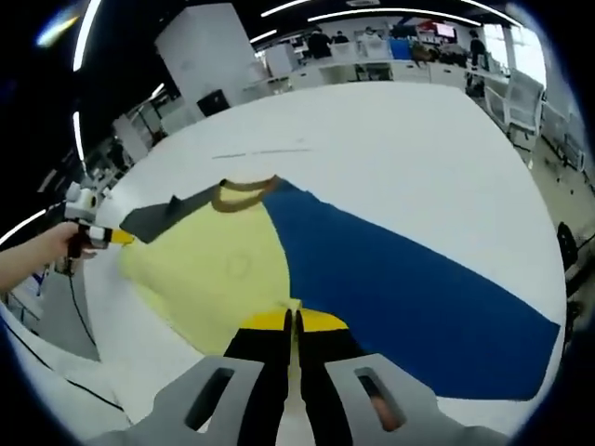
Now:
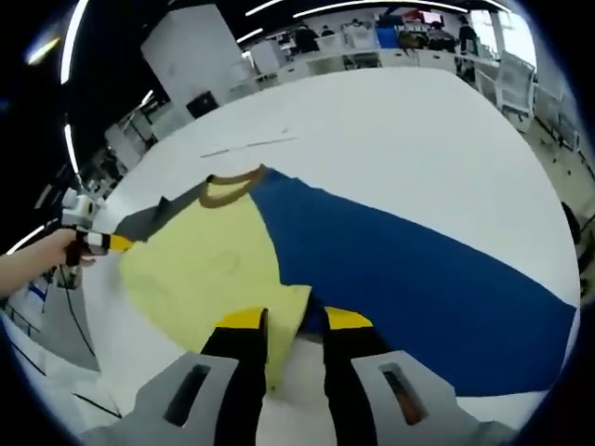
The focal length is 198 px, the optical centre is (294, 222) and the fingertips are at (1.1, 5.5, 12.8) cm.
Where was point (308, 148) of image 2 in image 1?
[320, 161]
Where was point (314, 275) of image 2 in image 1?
[322, 285]
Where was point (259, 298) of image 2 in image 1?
[269, 304]
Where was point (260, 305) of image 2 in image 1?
[282, 308]
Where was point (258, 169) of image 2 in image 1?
[272, 179]
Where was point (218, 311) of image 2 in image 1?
[231, 312]
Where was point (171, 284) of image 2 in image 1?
[183, 283]
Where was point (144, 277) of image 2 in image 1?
[152, 273]
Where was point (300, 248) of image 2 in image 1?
[310, 260]
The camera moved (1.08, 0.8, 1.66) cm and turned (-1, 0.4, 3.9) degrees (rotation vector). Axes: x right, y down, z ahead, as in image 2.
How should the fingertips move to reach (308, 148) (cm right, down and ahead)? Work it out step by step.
In image 1: (320, 161)
Lens distortion: small
Without the rotation = (320, 161) rotated by (1, -0.4, -3.9) degrees = (314, 156)
Shift in y = 156 - 148 = 8 px, too small to triangulate
Depth ≈ 28.7 cm
Right of the camera ≈ 2.1 cm
Down from the camera ≈ -11.5 cm
From the fingertips = (right, down, depth) - fingertips = (2.1, -11.5, 28.7) - (1.1, 5.5, 12.8) = (1.0, -17.0, 15.9) cm
Would closing now pinch that exact spot? no
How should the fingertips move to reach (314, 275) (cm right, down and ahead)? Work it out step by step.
In image 1: (322, 285)
Lens distortion: small
Without the rotation = (322, 285) rotated by (1, -0.4, -3.9) degrees = (325, 279)
Shift in x = 325 - 314 = 11 px
Pixels from centre = 325 - 294 = 31 px
Depth = (focal length * move right - pixels from centre * move ahead) / shift = (198 * 1.08 - 31 * 1.66) / 11 = (213.84 - 51.46) / 11 = 162.38 / 11 = 14.8 cm
Right of the camera = (x - centre x) * depth / focal length = (314 - 294) * 14.8 / 198 = 1.5 cm
Down from the camera = (y - centre y) * depth / focal length = (275 - 222) * 14.8 / 198 = 4.0 cm
From the fingertips = (right, down, depth) - fingertips = (1.5, 4.0, 14.8) - (1.1, 5.5, 12.8) = (0.4, -1.5, 2.0) cm
Would closing now pinch that exact spot? no
